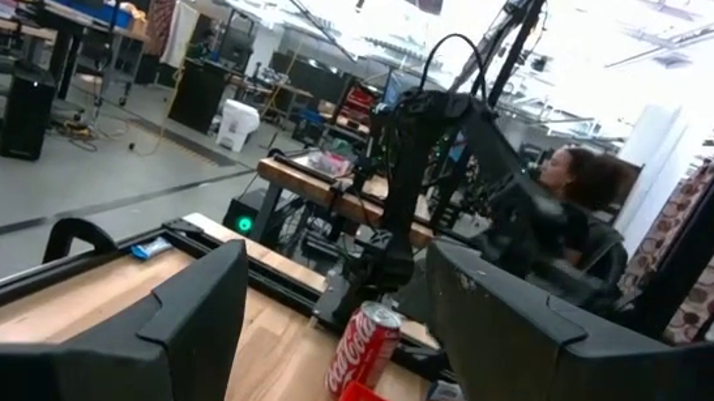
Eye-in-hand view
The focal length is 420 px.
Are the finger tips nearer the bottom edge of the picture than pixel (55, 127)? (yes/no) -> yes
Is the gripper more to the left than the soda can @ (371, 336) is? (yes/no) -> yes
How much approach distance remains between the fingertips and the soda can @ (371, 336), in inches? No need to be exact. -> 13
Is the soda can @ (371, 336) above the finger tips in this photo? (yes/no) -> no
